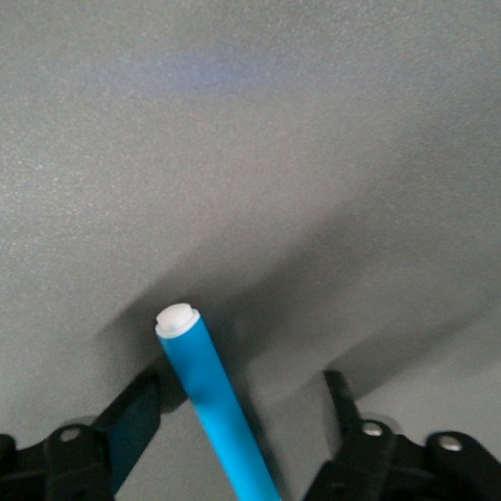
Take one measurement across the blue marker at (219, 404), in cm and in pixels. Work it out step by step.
Physical span ~ 1.5 cm
Opposite edges: (197, 415), (237, 397)
Span in pixels = sqrt((237 - 197)**2 + (415 - 397)**2) = 44 px
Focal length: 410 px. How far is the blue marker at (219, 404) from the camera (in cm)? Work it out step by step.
Distance = focal length * physical span / span in pixels = 410 * 1.5 / 44 = 14.0 cm
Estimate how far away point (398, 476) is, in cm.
10.1
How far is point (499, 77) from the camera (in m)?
0.120
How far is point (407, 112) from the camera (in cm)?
12.1
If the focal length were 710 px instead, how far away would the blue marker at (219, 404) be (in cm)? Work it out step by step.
Distance = focal length * physical span / span in pixels = 710 * 1.5 / 44 = 24.2 cm
